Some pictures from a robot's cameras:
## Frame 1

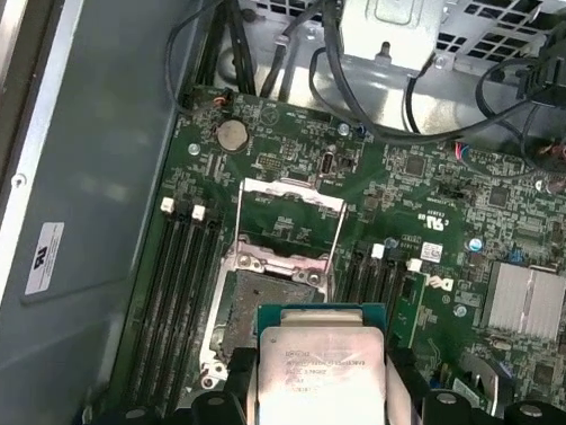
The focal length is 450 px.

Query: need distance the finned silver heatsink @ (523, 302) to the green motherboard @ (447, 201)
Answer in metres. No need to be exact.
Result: approx. 0.08 metres
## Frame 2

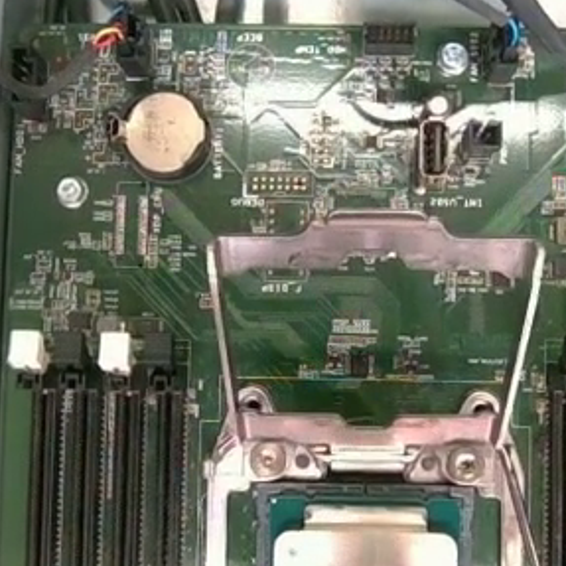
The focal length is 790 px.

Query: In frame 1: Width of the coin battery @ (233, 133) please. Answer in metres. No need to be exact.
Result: approx. 0.02 metres
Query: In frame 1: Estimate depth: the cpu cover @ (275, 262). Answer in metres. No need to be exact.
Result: approx. 0.28 metres
